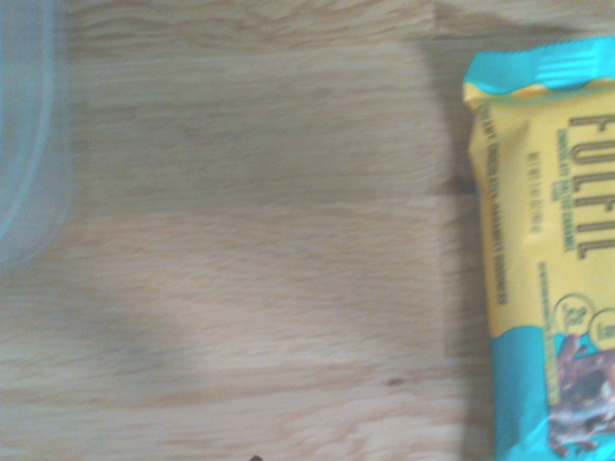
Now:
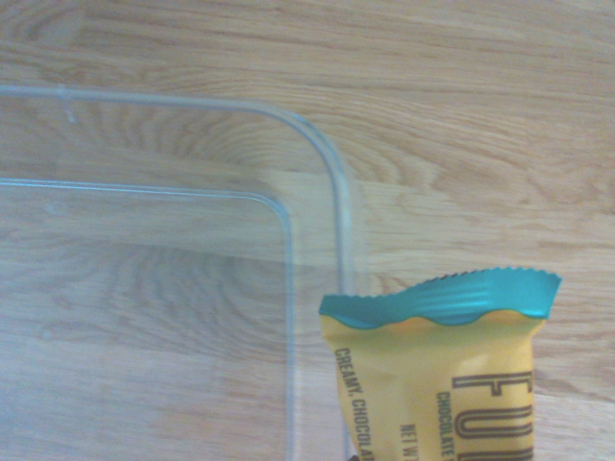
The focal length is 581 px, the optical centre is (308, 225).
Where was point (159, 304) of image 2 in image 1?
out of view
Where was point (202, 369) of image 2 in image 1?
out of view
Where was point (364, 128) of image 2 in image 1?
out of view
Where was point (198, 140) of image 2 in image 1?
out of view
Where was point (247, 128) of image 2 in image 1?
out of view
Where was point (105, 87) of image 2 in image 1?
out of view
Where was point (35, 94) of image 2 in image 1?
out of view
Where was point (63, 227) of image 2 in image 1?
out of view
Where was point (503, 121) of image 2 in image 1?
out of view
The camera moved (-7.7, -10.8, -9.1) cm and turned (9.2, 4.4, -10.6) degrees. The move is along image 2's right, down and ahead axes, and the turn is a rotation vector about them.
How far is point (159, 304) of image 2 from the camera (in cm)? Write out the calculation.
Same point in image 1: out of view, so can't triangulate
Estimated depth: about 28.8 cm
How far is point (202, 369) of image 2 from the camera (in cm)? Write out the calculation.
Same point in image 1: out of view, so can't triangulate
Estimated depth: about 28.4 cm
